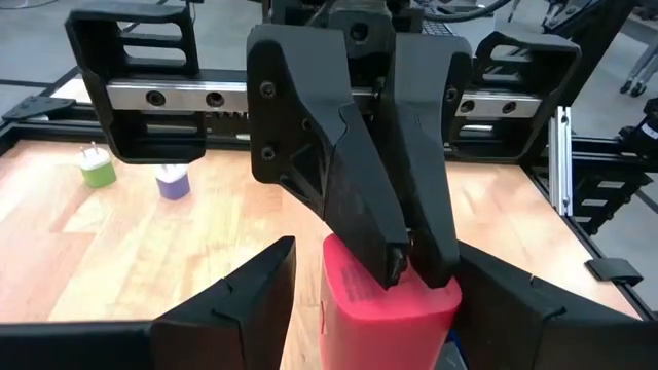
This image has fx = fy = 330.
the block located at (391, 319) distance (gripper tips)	0.034 m
